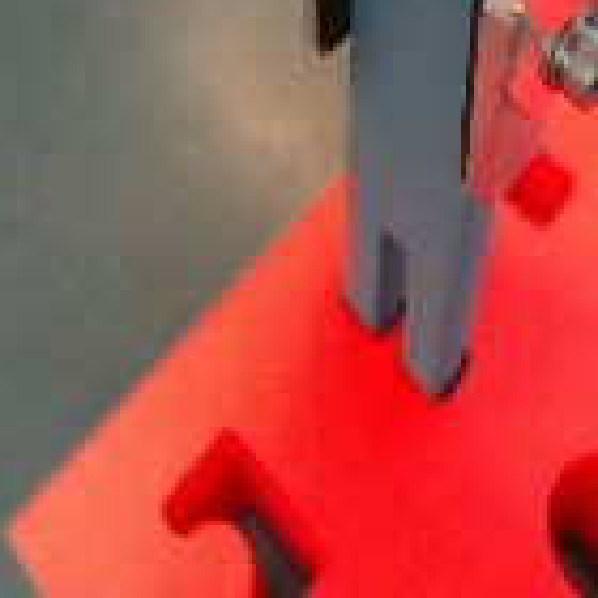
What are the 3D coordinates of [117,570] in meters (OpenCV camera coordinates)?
(-0.046, 0.053, 0.185)

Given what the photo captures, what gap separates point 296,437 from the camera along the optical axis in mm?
199

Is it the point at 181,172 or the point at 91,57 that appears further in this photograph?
the point at 91,57

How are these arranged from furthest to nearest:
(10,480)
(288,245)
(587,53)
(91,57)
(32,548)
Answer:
(91,57), (10,480), (288,245), (32,548), (587,53)

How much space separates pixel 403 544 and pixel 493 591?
0.084 ft

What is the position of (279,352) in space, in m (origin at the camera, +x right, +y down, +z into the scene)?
(-0.005, 0.012, 0.210)

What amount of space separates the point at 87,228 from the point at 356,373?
0.14 meters

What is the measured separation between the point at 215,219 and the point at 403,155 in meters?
0.15

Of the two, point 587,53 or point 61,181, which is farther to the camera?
point 61,181

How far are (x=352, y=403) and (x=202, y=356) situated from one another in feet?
0.15

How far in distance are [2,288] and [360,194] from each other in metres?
0.17

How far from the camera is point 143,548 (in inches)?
7.37

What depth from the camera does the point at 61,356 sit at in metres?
0.27

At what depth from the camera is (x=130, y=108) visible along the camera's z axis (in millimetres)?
323

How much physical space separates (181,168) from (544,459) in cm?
18.7

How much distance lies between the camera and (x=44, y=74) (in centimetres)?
33.2

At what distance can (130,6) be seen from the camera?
352 mm

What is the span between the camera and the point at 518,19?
100 millimetres

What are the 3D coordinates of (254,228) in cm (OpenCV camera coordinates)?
(-1.9, -2.3, 29.2)

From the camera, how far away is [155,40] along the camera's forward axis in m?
0.34

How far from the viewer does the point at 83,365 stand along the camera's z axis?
268 mm

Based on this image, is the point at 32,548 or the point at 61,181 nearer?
the point at 32,548

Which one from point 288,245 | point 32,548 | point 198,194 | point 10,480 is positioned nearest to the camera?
point 32,548
